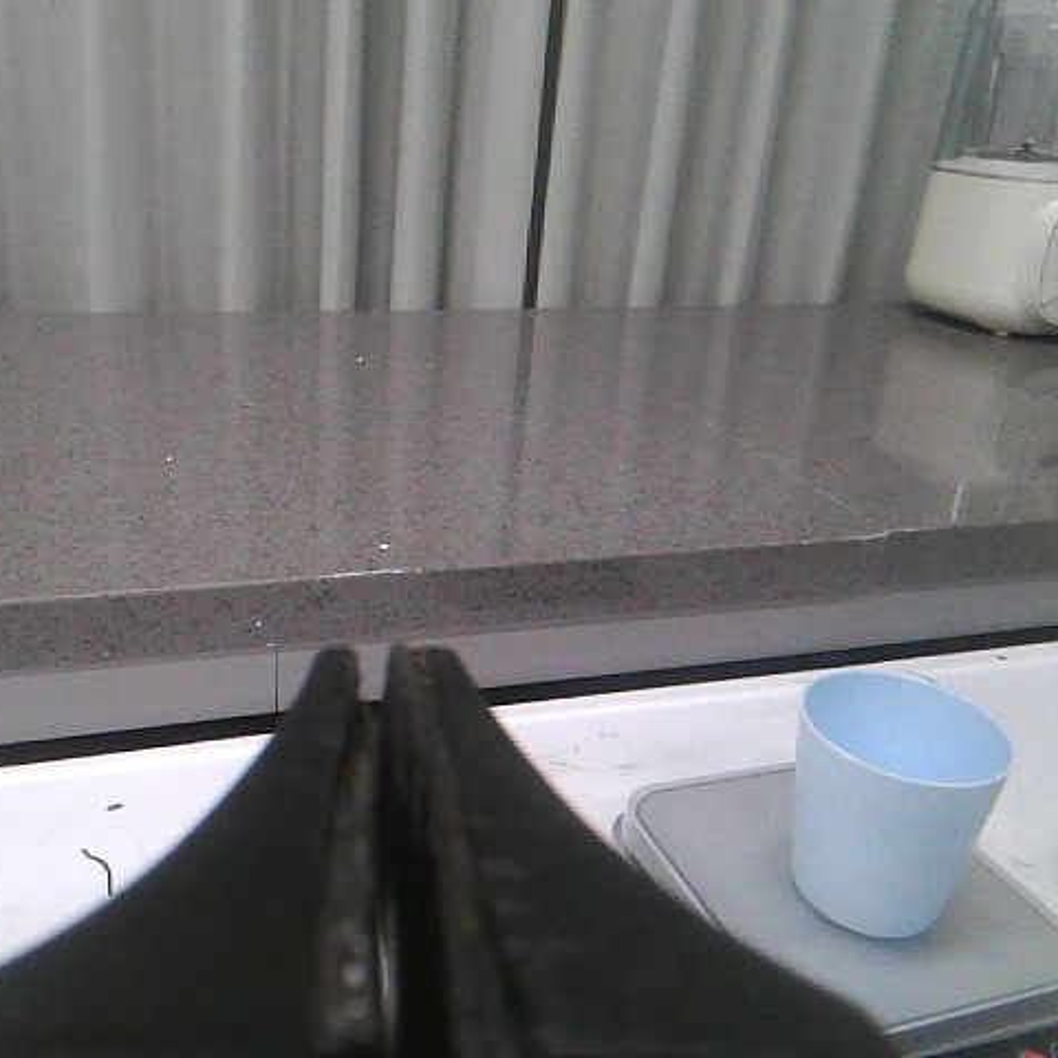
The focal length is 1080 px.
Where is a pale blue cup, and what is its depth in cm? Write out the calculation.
Pixel: (907, 858)
Edges: (881, 935), (913, 677)
Size in the image = √((913 - 881)² + (935 - 677)²) = 260 px
Actual size ≈ 10.2 cm
Distance from the camera = focal length · actual size / size in the image = 1080 · 10.2 / 260 = 42.4 cm
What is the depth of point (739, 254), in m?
1.278
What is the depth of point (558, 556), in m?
0.609
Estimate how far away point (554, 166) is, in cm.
119.1
